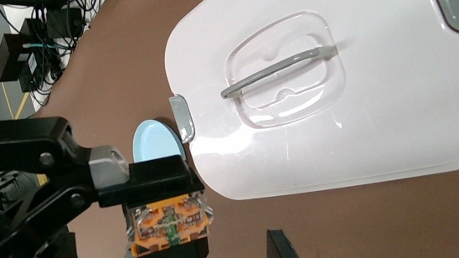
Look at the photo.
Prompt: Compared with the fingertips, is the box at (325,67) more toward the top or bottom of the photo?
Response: top

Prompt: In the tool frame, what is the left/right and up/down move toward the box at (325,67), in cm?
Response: 13 cm to the right / 9 cm up

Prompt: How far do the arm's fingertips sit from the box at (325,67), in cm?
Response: 21 cm

